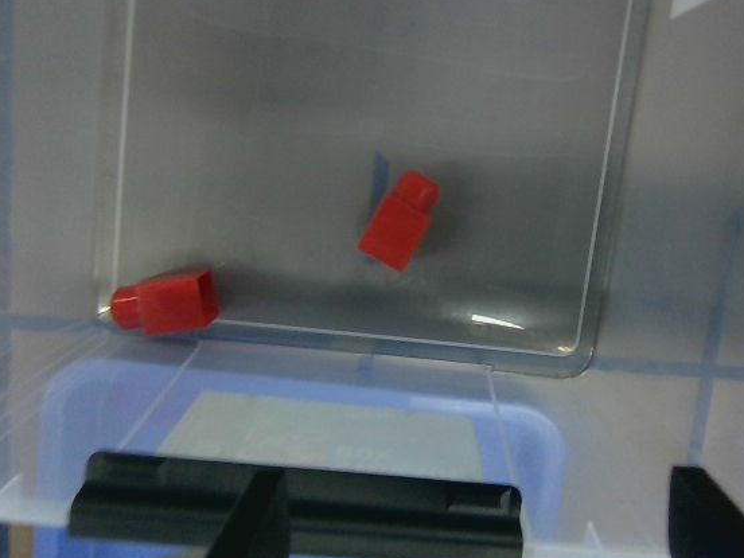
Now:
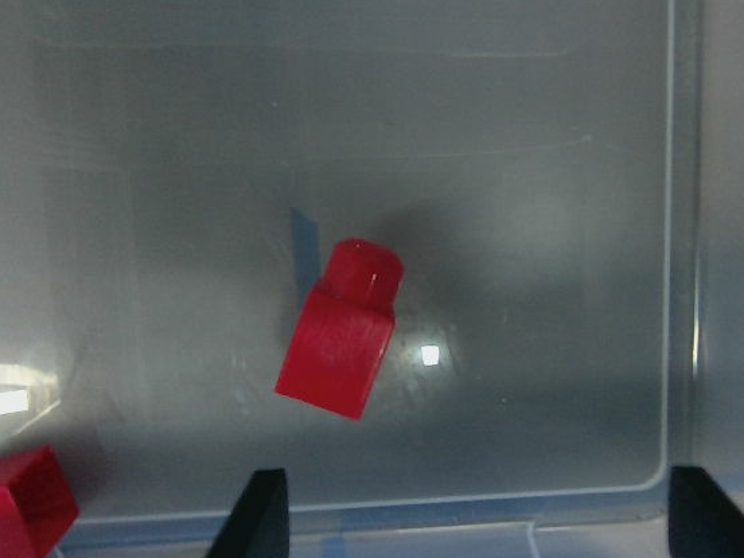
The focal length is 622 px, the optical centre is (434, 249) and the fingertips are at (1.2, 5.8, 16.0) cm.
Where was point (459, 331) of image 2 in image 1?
[465, 239]
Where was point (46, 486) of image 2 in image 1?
[206, 293]
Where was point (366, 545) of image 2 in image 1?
[387, 362]
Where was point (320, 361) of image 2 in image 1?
[386, 233]
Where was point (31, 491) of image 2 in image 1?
[202, 289]
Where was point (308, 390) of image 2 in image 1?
[376, 249]
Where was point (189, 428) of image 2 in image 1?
[293, 272]
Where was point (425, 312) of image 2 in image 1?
[446, 225]
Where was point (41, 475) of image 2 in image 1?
[206, 283]
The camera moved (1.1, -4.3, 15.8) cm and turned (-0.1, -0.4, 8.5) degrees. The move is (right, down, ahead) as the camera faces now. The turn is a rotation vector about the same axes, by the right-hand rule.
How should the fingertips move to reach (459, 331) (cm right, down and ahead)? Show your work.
Match in image 1: (465, 239)
Lens distortion: small
Without the rotation = (465, 239) rotated by (0.1, 0.4, -8.5) degrees = (467, 233)
Shift in y = 233 − 331 = -98 px
Pixels from centre = 233 − 249 = -16 px
Depth = (focal length × move down − pixels from centre × move ahead) / shift = (622 × (-4.3) − (-16) × 15.8) / (-98) = (-2674.6 − (-252.8)) / (-98) = -2421.8 / (-98) = 24.7 cm
Right of the camera = (x − centre x) × depth / focal length = (459 − 434) × 24.7 / 622 = 1.0 cm
Down from the camera = (y − centre y) × depth / focal length = (331 − 249) × 24.7 / 622 = 3.3 cm
From the fingertips = (right, down, depth) − fingertips = (1.0, 3.3, 24.7) − (1.2, 5.8, 16.0) = (-0.2, -2.5, 8.7) cm
Between the fingers? no
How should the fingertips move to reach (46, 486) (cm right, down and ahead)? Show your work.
Match in image 1: (206, 293)
Lens distortion: small
Without the rotation = (206, 293) rotated by (0.1, 0.4, -8.5) degrees = (220, 325)
Shift in x = 220 − 46 = 174 px
Pixels from centre = 220 − 434 = -214 px
Depth = (focal length × move right − pixels from centre × move ahead) / shift = (622 × 1.1 − (-214) × 15.8) / 174 = (684.2 − (-3381.2)) / 174 = 4065.4 / 174 = 23.4 cm
Right of the camera = (x − centre x) × depth / focal length = (46 − 434) × 23.4 / 622 = -14.6 cm
Down from the camera = (y − centre y) × depth / focal length = (486 − 249) × 23.4 / 622 = 8.9 cm
From the fingertips = (right, down, depth) − fingertips = (-14.6, 8.9, 23.4) − (1.2, 5.8, 16.0) = (-15.8, 3.1, 7.4) cm
Between the fingers? no
